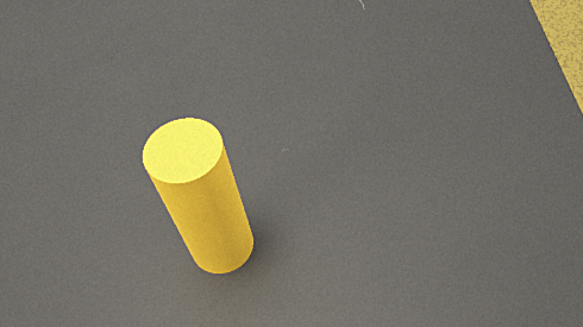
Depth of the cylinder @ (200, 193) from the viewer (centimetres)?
25.2cm.

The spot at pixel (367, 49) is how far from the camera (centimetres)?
It's about 40.0cm away.

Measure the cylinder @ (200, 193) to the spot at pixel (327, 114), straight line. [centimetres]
Estimated: 14.0cm.

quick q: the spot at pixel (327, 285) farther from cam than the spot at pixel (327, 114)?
No.

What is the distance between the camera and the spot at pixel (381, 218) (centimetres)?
Its depth is about 32.5cm.

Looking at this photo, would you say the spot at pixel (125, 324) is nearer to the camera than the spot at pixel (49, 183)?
Yes.

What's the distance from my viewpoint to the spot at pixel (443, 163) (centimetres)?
Depth: 34.1cm.

